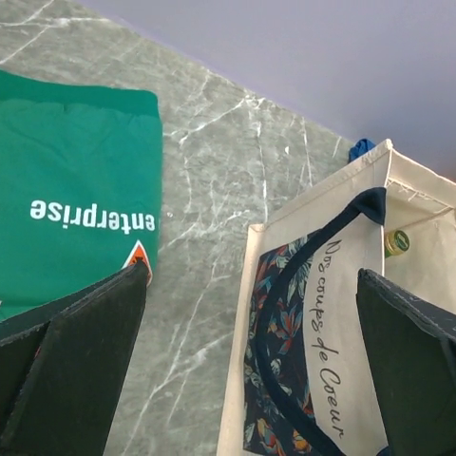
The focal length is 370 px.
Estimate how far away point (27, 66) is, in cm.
44.9
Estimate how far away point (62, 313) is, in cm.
9.3
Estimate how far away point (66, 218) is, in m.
0.36
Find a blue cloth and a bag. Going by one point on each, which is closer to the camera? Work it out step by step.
Blue cloth: at (363, 142), depth ≈ 68.6 cm
Bag: at (278, 351), depth ≈ 38.1 cm
Depths: 38.1 < 68.6
Closer: bag
